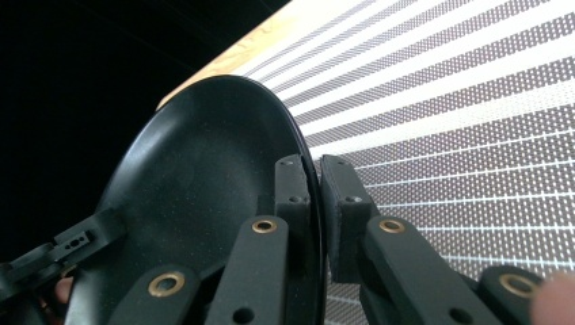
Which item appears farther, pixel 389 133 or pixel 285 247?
pixel 389 133

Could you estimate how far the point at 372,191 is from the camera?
17.2 cm

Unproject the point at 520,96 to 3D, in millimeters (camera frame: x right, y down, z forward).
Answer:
(107, -30, 134)

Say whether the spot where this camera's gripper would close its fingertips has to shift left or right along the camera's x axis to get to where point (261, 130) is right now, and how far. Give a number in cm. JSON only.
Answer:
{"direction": "left", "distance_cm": 2.3}

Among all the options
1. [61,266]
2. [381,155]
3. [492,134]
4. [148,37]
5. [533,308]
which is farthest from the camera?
[148,37]

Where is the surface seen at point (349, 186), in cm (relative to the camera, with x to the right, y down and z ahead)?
(1.8, 0.7, 8.4)

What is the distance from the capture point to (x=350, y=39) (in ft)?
0.767

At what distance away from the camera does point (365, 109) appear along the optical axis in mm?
197

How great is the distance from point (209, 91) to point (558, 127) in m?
0.178

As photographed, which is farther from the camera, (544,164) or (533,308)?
(544,164)

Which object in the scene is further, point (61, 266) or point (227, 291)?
point (61, 266)

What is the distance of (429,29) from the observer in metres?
0.183

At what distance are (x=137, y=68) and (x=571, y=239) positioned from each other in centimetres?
133.8

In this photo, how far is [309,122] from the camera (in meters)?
0.233

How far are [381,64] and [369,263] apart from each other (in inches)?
6.50

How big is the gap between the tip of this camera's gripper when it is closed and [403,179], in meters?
0.073

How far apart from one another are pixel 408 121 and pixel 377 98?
31 mm

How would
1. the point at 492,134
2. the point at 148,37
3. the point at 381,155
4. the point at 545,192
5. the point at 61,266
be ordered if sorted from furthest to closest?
the point at 148,37 → the point at 61,266 → the point at 381,155 → the point at 492,134 → the point at 545,192

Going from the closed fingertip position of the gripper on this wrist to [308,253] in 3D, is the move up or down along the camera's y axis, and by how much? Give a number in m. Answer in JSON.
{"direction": "down", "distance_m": 0.018}

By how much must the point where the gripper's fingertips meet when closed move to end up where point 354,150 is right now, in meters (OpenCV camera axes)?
(0.035, -0.014, 0.079)

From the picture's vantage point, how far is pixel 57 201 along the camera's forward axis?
1.003 metres

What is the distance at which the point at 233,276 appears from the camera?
55mm

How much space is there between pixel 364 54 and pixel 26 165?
3.790 feet

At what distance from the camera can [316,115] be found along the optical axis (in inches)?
9.06

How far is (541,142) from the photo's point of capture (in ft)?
0.401

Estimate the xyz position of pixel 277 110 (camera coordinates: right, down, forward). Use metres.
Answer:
(-0.005, -0.024, 0.139)

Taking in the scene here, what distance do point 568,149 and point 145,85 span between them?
4.331 ft
